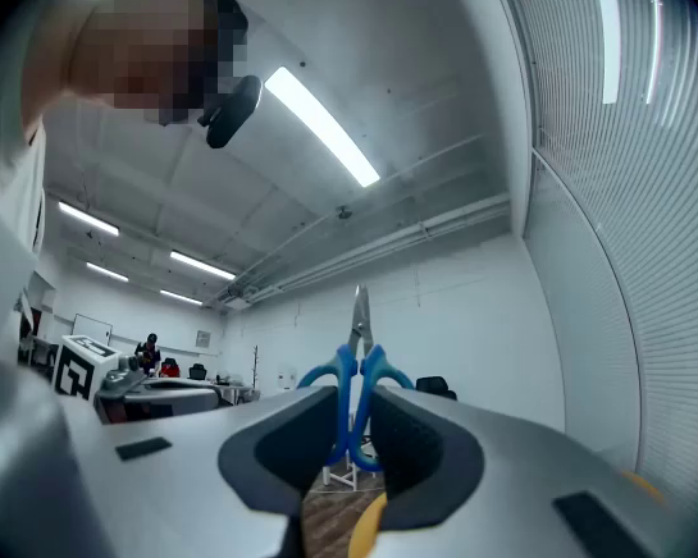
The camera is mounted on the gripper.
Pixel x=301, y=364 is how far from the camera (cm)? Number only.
335.4
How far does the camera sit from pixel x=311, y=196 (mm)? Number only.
2927
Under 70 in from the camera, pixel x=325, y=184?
No
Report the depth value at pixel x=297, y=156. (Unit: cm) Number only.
237.3
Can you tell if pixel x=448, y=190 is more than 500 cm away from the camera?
No
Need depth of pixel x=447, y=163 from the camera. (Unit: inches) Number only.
86.1
